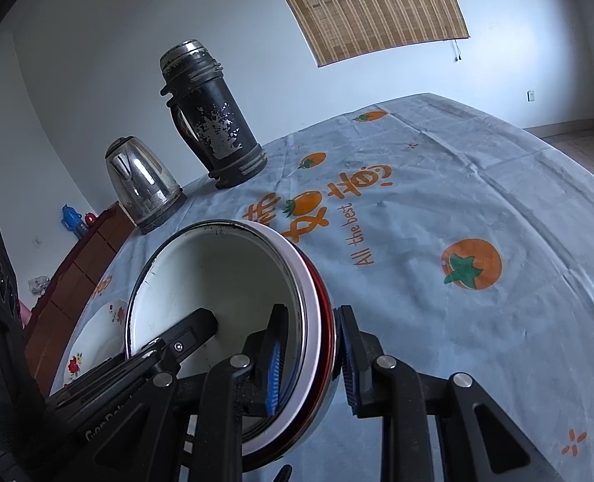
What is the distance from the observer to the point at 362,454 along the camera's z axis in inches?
4.22

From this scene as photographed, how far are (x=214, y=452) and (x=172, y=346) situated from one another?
0.085 meters

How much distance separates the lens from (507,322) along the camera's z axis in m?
0.123

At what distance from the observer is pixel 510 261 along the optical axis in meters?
0.153

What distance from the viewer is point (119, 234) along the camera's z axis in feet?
6.695

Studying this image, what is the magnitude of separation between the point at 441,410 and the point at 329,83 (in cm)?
182.1

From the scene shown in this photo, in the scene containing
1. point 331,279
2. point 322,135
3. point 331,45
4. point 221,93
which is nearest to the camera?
point 331,279

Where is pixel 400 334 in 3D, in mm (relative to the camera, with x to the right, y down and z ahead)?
(71, 64, 159)

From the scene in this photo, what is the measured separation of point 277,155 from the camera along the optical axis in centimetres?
56.9

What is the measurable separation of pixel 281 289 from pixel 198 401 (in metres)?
0.070

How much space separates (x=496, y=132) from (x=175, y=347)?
1.576 ft

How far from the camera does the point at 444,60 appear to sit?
125.5 centimetres

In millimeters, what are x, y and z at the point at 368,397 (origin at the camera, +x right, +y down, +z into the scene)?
(21, 47, 64)

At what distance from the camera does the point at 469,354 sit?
0.406ft

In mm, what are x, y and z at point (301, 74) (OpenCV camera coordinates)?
(15, -1114, 1454)

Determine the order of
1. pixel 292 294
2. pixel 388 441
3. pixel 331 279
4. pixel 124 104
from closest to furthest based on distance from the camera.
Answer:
pixel 388 441 < pixel 292 294 < pixel 331 279 < pixel 124 104

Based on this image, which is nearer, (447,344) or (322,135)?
(447,344)

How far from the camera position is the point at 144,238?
56.7 centimetres

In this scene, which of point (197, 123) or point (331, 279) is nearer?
point (331, 279)

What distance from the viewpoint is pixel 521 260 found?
14.7 cm

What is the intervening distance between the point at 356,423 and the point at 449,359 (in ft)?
0.234

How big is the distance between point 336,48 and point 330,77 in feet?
0.717

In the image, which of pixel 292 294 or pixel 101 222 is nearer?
pixel 292 294
